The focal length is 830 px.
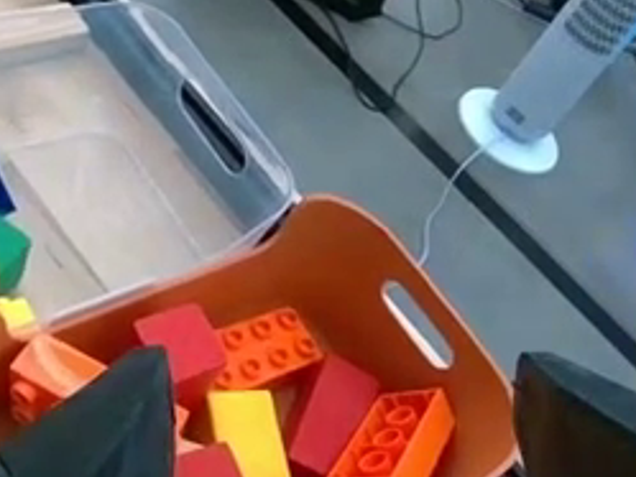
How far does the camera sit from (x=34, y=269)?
1.276 ft

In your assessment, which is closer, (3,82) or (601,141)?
(3,82)

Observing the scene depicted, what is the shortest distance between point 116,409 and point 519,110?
2.312 m

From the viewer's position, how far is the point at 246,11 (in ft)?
7.344

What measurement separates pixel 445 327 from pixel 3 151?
0.788 ft

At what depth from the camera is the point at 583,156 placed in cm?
251.1

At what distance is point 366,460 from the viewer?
0.345 m

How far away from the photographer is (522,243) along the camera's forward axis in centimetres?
213.6

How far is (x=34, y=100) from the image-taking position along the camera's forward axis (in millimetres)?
452

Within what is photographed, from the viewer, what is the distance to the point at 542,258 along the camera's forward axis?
7.002 feet

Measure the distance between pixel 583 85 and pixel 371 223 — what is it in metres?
1.932

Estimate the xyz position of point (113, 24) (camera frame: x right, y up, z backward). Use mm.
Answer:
(-109, 114, -436)

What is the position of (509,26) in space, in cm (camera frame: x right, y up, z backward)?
(63.6, 70.9, -281.2)

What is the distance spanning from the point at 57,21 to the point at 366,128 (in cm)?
170.0

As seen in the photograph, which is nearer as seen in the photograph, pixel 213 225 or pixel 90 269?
pixel 90 269

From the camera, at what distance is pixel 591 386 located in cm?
9.2

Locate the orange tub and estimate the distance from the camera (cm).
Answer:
(305, 427), 36.5 cm

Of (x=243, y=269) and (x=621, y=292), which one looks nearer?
(x=243, y=269)
